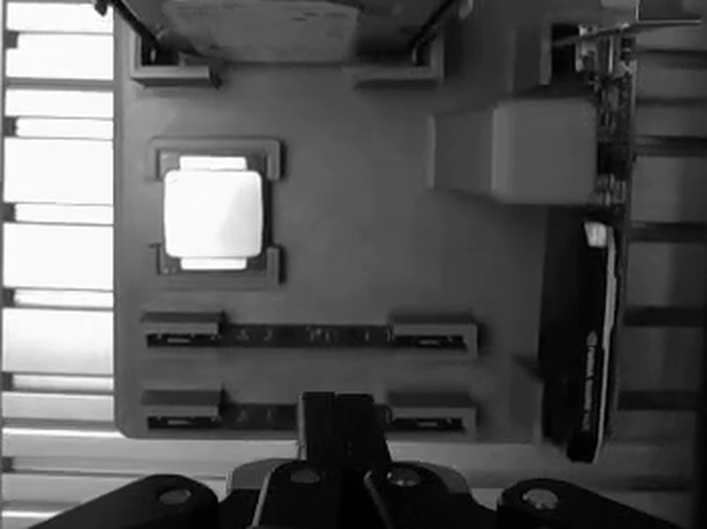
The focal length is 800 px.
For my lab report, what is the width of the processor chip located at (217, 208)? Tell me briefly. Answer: Maybe 1.7 inches.
